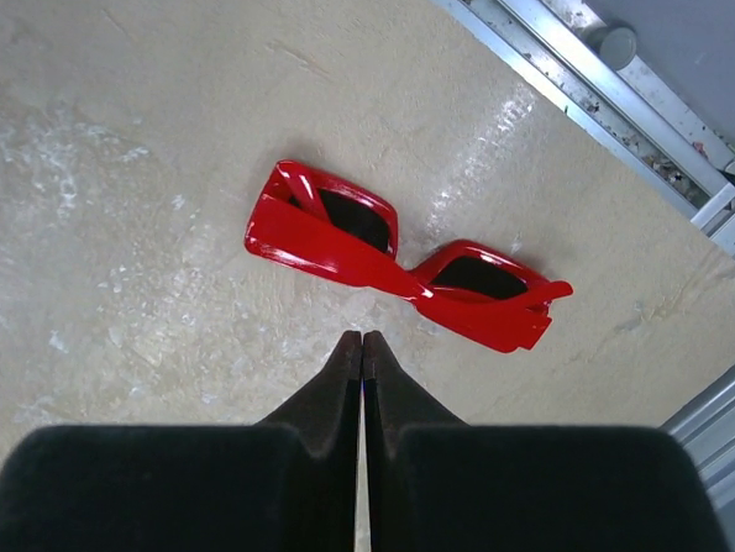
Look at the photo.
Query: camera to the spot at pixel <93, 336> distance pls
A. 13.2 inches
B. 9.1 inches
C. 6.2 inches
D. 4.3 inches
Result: B
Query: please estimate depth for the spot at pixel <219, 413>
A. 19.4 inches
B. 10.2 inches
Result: B
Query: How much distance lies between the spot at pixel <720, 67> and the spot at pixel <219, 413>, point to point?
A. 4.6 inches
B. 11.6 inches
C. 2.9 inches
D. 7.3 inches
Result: B
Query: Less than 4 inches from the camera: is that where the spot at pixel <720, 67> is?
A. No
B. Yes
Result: A
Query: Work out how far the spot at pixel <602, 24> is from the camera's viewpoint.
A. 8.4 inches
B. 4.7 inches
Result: A
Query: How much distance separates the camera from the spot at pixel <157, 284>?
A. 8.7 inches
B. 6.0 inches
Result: A
